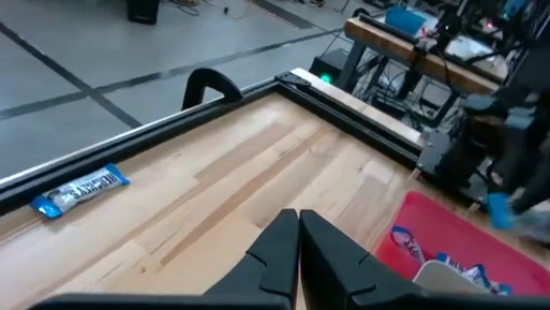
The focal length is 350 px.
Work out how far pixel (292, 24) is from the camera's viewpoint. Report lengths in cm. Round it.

Along the camera's viewing axis, pixel (292, 24) is 455cm out.

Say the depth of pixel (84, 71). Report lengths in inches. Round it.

From where the picture was taken, pixel (84, 71) is about 85in away.

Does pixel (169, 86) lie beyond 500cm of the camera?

No

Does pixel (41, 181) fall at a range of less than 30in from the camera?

Yes

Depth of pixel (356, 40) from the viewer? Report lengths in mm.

From where the picture was taken, pixel (356, 40) is about 1627mm away.

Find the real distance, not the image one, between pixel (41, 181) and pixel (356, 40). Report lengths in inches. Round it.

The distance from pixel (41, 181) to pixel (356, 40) is 60in.

